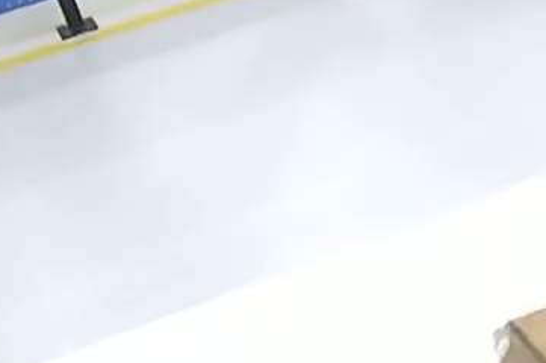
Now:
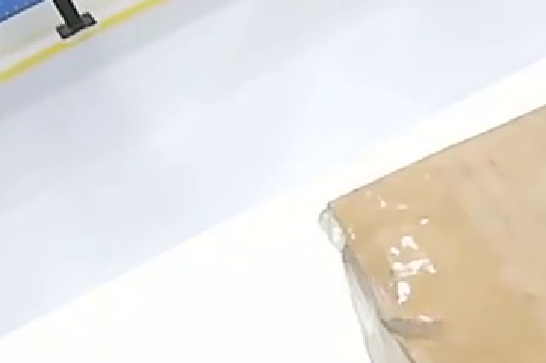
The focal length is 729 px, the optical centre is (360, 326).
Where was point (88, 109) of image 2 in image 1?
[83, 115]
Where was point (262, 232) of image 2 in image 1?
[321, 302]
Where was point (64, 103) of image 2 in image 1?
[59, 105]
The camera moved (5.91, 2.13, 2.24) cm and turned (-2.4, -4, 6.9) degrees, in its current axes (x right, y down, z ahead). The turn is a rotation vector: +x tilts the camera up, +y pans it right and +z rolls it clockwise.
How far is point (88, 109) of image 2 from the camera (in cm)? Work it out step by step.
Match in image 1: (83, 115)
Lens distortion: small
Without the rotation = (83, 115) rotated by (2.4, 4, -6.9) degrees = (112, 119)
Parallax in x = 112 - 88 = 24 px
Pixels from centre = 112 - 360 = -248 px
Depth = (focal length * move right - pixels from centre * move ahead) / parallax = (729 * 5.91 - (-248) * 2.24) / 24 = (4308.39 - (-555.52)) / 24 = 4863.91 / 24 = 202.7 cm
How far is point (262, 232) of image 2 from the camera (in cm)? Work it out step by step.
Match in image 1: (321, 302)
Lens distortion: small
Without the rotation = (321, 302) rotated by (2.4, 4, -6.9) degrees = (367, 273)
Parallax in x = 367 - 262 = 105 px
Pixels from centre = 367 - 360 = 7 px
Depth = (focal length * move right - pixels from centre * move ahead) / parallax = (729 * 5.91 - 7 * 2.24) / 105 = (4308.39 - 15.68) / 105 = 4292.71 / 105 = 40.9 cm
